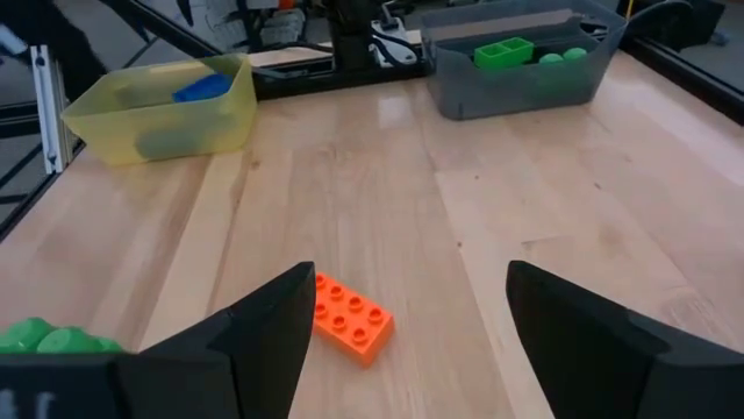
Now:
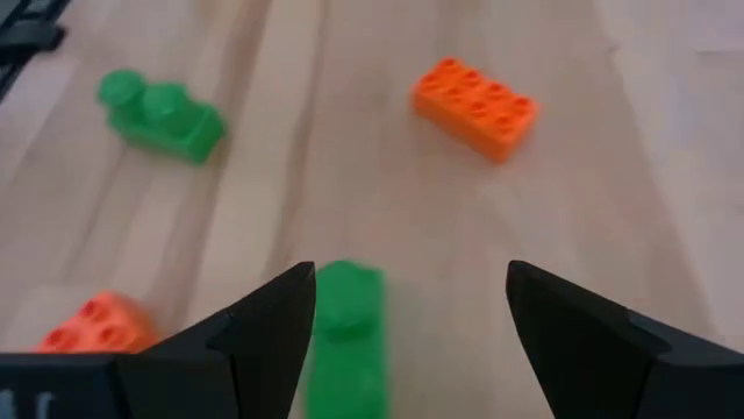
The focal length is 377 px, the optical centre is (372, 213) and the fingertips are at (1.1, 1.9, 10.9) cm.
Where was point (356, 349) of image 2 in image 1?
out of view
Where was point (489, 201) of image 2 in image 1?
[356, 406]
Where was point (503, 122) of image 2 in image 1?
[360, 334]
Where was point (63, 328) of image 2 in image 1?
out of view
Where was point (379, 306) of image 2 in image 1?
out of view
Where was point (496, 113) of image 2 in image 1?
[355, 325]
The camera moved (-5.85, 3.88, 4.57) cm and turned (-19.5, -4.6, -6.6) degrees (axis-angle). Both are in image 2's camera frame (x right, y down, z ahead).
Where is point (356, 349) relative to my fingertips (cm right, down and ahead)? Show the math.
Same point in image 1: out of view, so can't triangulate
Estimated depth ≈ 13.2 cm
Right of the camera = (x − centre x) × depth / focal length = (356 − 372) × 13.2 / 377 = -0.6 cm
Down from the camera = (y − centre y) × depth / focal length = (349 − 213) × 13.2 / 377 = 4.8 cm
Offset = (right, down, depth) − fingertips = (-0.6, 4.8, 13.2) − (1.1, 1.9, 10.9) = (-1.7, 2.9, 2.3) cm
Between the fingers? no
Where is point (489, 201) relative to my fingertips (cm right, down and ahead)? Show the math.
Same point in image 1: (356, 406)
Lens distortion: small
With the camera's turn undone = (356, 406) rotated by (19.5, 4.6, 6.6) degrees = (374, 262)
Parallax in x = 374 − 489 = -115 px
Pixels from centre = 374 − 372 = 2 px
Depth = (focal length × move right − pixels from centre × move ahead) / parallax = (377 × (-5.85) − 2 × 4.57) / (-115) = (-2205.45 − 9.14) / (-115) = -2214.59 / (-115) = 19.3 cm
Right of the camera = (x − centre x) × depth / focal length = (489 − 372) × 19.3 / 377 = 6.0 cm
Down from the camera = (y − centre y) × depth / focal length = (201 − 213) × 19.3 / 377 = -0.6 cm
Offset = (right, down, depth) − fingertips = (6.0, -0.6, 19.3) − (1.1, 1.9, 10.9) = (4.9, -2.5, 8.4) cm
Between the fingers? no
